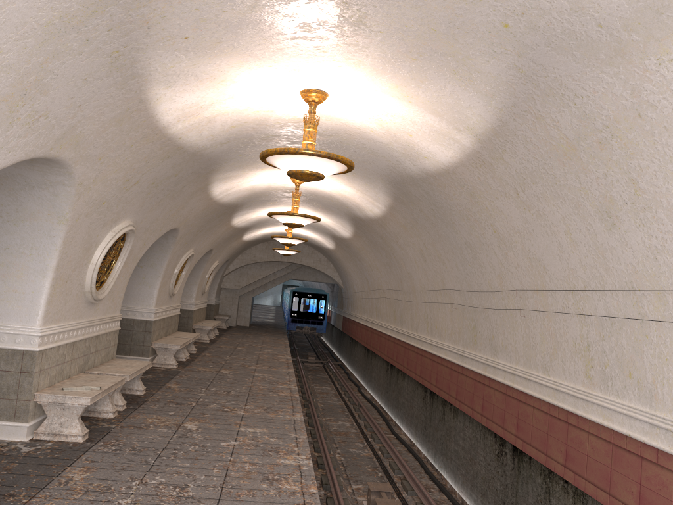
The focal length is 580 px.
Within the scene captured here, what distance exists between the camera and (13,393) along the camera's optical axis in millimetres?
6344

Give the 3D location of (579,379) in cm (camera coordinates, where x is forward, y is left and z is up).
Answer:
(573, -239, -125)

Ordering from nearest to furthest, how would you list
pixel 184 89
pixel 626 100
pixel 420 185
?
pixel 626 100
pixel 184 89
pixel 420 185

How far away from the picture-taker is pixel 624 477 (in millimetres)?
4886

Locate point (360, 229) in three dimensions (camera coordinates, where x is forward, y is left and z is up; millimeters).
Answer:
(14024, -577, 561)

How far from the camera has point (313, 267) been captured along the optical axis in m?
25.3

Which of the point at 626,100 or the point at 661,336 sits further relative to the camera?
the point at 661,336

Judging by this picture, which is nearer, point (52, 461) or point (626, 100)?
point (626, 100)

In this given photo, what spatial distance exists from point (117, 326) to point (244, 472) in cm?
460

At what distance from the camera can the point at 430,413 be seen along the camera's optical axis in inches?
438

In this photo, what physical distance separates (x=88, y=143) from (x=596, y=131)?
4288 mm

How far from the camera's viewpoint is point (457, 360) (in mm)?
9530

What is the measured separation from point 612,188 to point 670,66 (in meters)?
1.35

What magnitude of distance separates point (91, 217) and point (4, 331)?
1536 millimetres

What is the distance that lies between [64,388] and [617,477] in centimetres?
582

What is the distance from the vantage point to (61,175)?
560cm

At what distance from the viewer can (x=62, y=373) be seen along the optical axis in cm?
723

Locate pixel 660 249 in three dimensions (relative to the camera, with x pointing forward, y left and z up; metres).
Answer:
(4.25, -2.36, 0.02)

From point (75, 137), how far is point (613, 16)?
423cm

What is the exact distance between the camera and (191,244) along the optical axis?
13601 millimetres

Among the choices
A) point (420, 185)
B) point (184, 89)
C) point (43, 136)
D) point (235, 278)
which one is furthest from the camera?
point (235, 278)

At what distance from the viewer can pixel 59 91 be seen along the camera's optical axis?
427 centimetres

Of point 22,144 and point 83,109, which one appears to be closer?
point 22,144
